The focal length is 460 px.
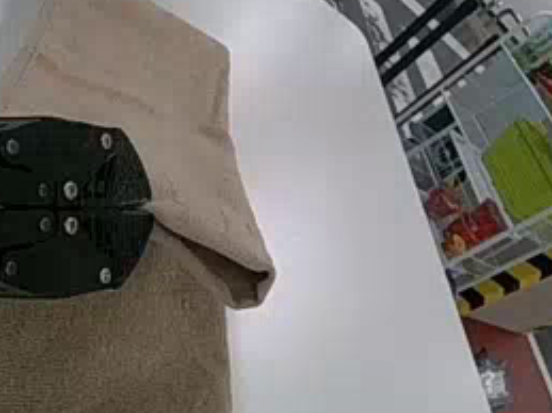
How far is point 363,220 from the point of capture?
0.549m

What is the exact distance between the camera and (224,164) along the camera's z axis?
16.35 inches

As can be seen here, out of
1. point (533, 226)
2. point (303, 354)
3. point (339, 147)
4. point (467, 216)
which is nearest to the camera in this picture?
point (303, 354)

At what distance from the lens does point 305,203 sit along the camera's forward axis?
1.615 feet

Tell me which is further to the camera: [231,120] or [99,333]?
[231,120]

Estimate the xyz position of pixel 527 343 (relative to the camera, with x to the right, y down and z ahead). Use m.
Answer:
(1.587, 0.870, 2.808)

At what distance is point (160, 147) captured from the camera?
372 millimetres

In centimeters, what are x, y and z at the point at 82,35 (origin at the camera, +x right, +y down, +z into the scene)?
(-16.0, -14.2, 39.2)

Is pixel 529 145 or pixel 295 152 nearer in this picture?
pixel 295 152

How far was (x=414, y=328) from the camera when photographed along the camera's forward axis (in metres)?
0.501

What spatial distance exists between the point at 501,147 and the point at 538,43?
0.416 meters

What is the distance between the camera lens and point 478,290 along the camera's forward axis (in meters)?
2.215

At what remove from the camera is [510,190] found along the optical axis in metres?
1.535

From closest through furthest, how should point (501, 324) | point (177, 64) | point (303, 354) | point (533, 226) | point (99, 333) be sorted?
point (99, 333)
point (303, 354)
point (177, 64)
point (533, 226)
point (501, 324)

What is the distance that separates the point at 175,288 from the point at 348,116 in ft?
1.456

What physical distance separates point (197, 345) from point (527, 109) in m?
1.905

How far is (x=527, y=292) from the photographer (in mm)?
2232

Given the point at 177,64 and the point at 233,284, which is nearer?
the point at 233,284

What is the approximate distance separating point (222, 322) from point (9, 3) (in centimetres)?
30.0

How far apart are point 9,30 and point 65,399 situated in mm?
275

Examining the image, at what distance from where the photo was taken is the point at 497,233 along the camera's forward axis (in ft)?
5.294

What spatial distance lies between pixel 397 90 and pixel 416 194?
316.8 centimetres

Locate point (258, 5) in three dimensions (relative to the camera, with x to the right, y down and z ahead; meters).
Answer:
(-0.024, -0.295, 0.678)
